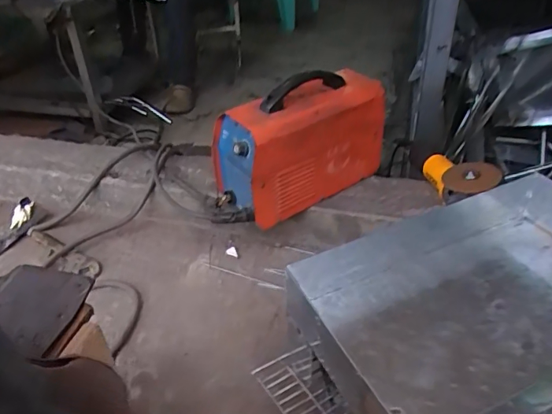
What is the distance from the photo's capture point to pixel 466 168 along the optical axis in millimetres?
863

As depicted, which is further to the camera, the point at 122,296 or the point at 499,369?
the point at 122,296

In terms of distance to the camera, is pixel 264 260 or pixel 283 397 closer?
pixel 283 397

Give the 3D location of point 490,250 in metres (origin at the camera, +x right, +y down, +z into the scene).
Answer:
(0.273, 0.056, 0.603)

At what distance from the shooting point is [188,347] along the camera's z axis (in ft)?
2.706

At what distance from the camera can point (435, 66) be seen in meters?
1.157

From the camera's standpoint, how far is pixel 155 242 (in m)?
1.068

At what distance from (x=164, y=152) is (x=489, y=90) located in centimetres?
111.6

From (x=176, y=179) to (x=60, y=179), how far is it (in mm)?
290

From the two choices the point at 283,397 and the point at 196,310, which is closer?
the point at 283,397

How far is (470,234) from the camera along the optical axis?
0.619 metres

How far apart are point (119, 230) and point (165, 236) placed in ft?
0.347

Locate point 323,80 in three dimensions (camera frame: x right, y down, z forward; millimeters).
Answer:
(88, -236, 883)

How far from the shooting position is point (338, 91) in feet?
2.920

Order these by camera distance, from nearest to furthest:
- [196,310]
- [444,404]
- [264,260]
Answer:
[444,404], [196,310], [264,260]

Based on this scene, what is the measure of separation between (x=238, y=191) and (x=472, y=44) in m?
1.229

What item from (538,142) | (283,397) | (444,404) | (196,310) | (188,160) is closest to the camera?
(444,404)

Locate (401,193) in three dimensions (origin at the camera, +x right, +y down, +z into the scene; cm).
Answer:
(25.8, -2.8, 97.5)

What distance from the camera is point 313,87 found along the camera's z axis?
0.893 m

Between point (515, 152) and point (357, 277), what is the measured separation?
48.07 inches

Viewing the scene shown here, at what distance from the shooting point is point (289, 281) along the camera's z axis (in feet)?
1.600

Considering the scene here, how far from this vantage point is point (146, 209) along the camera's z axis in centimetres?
109.5
